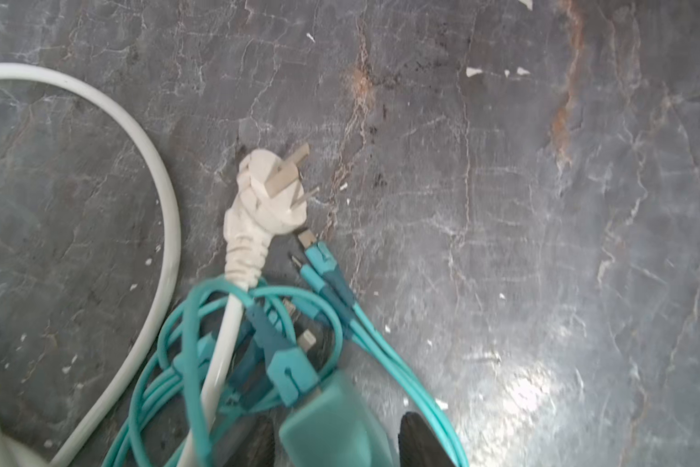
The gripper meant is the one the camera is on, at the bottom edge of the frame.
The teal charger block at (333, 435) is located 5 millimeters from the end effector's fingertips.
